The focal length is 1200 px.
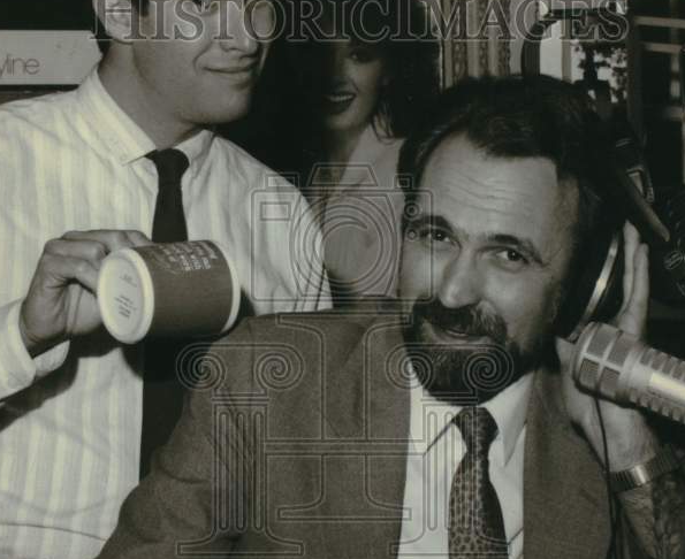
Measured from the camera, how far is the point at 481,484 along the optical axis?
157cm

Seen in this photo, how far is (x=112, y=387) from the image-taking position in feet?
5.28

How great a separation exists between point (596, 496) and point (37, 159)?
87cm

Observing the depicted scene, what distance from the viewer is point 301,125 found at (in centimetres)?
172

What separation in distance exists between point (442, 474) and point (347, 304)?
29cm

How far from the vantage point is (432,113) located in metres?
1.70

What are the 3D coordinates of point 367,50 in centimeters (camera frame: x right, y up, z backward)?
(4, 33, -174)

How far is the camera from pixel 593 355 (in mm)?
1383

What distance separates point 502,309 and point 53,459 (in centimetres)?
63

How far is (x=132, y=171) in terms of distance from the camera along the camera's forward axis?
1.65 metres

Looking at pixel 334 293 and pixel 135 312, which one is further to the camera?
pixel 334 293

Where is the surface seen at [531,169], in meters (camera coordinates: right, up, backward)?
(0.25, 0.15, -1.58)

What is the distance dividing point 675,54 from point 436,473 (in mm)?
772

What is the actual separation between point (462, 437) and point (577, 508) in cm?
17

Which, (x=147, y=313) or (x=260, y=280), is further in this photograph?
(x=260, y=280)

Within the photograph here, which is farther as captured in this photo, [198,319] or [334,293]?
[334,293]

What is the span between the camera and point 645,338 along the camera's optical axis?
164cm

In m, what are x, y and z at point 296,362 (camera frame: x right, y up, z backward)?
(-0.06, -0.11, -1.55)

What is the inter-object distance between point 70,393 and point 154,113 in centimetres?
40

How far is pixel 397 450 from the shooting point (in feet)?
5.12

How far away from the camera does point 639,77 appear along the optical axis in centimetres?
183
